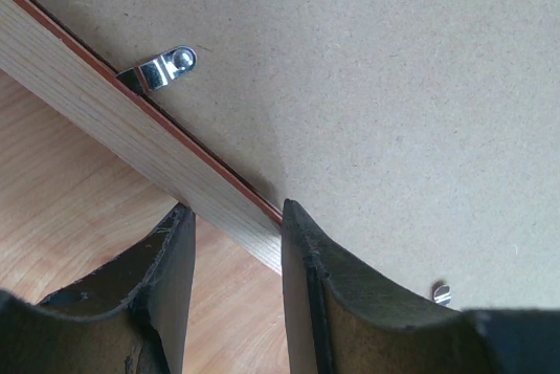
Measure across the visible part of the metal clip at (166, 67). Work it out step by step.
Physical size: about 2.1 cm
Edges: (127, 86), (195, 54)
Apparent size = sqrt((195 - 127)^2 + (86 - 54)^2) = 75 px
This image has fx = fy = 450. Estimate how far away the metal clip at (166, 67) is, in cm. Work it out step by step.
Depth = focal length * physical size / apparent size = 450 * 2.1 / 75 = 12.6 cm
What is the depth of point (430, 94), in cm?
15.7
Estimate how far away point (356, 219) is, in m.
0.177
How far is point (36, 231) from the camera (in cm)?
14.7
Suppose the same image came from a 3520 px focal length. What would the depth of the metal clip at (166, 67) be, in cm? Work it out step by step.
Depth = focal length * physical size / apparent size = 3520 * 2.1 / 75 = 98.6 cm
